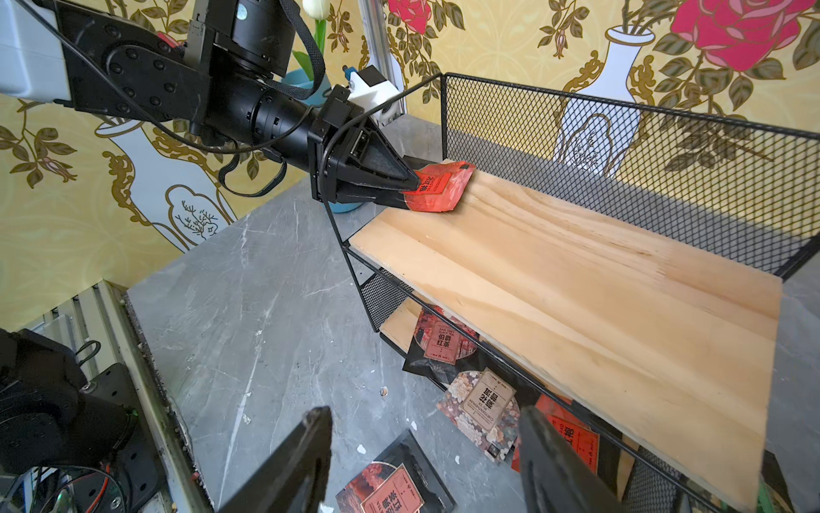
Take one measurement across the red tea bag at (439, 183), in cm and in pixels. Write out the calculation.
Real size ≈ 4.6 cm
Edge pixels: (437, 164), (443, 211)
Size in pixels = sqrt((443 - 437)^2 + (211 - 164)^2) = 47 px
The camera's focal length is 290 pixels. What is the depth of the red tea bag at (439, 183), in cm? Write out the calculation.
Distance from the camera = focal length * real size / size in pixels = 290 * 4.6 / 47 = 28.4 cm
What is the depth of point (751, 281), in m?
0.198
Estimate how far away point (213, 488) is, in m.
0.304
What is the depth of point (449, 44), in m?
0.622
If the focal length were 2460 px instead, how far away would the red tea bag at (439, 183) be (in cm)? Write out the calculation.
Distance from the camera = focal length * real size / size in pixels = 2460 * 4.6 / 47 = 240.8 cm
